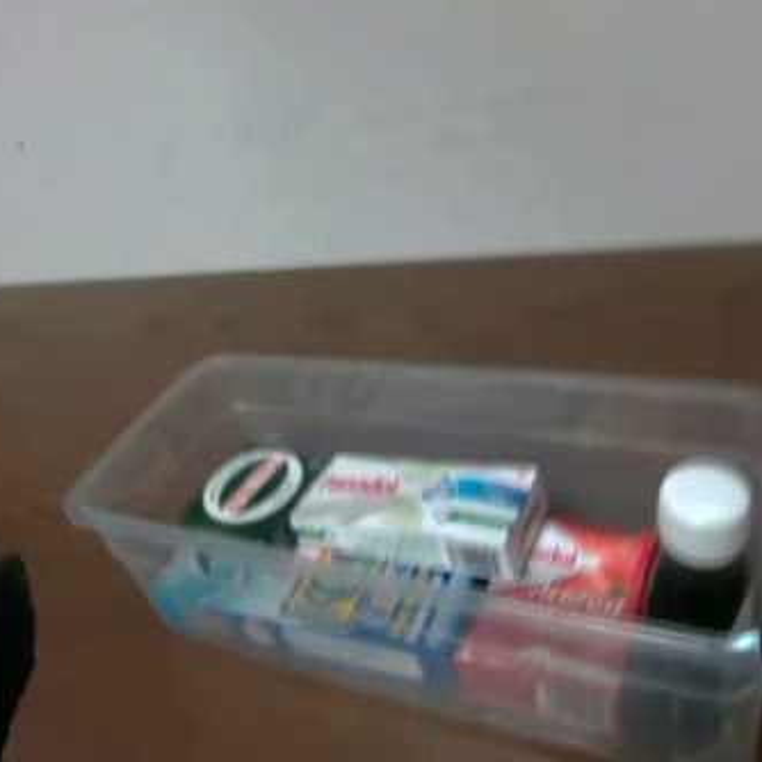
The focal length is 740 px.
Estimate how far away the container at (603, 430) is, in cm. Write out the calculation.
Actual size ≈ 15.7 cm
Edge pixels: (423, 706), (449, 367)
Size in the image = √((449 - 423)² + (706 - 367)²) = 340 px
Distance = focal length · actual size / size in the image = 740 · 15.7 / 340 = 34.2 cm
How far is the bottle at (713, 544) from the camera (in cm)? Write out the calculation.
Actual size ≈ 2.7 cm
Edge pixels: (661, 539), (742, 548)
Size in the image = √((742 - 661)² + (548 - 539)²) = 81 px
Distance = focal length · actual size / size in the image = 740 · 2.7 / 81 = 24.7 cm
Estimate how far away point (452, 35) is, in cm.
58.0
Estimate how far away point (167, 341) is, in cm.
68.7
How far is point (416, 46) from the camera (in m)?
0.594
